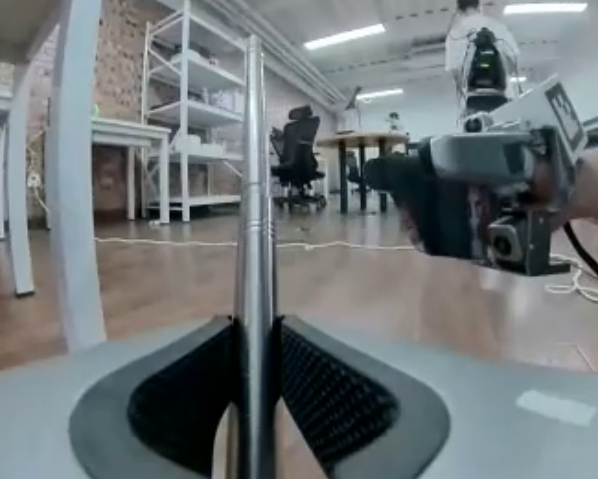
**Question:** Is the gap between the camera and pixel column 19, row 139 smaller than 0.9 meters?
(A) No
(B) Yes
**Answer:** (B) Yes

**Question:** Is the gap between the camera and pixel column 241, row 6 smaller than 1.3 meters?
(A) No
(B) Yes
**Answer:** (A) No

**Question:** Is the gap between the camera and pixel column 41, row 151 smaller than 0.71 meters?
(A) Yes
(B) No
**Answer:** (B) No

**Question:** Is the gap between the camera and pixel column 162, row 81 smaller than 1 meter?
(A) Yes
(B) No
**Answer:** (B) No

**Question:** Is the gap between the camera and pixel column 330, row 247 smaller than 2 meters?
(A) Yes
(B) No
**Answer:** (A) Yes

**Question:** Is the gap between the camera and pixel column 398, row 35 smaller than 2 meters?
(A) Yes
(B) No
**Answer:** (B) No

